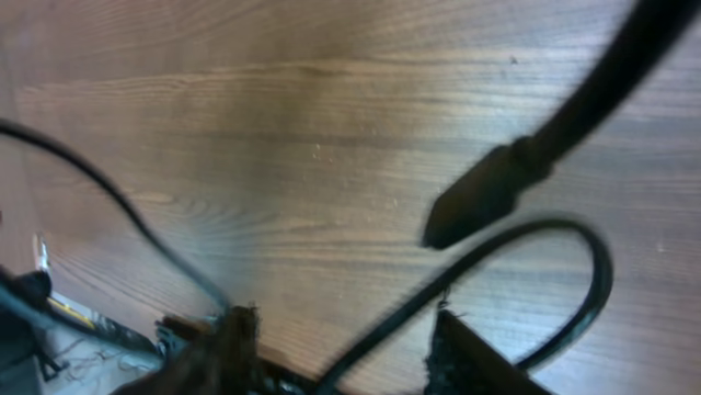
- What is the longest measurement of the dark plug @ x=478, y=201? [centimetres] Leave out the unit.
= 11.8
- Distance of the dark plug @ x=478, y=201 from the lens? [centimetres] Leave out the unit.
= 29.6
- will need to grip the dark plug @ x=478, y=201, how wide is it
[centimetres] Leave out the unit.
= 4.6
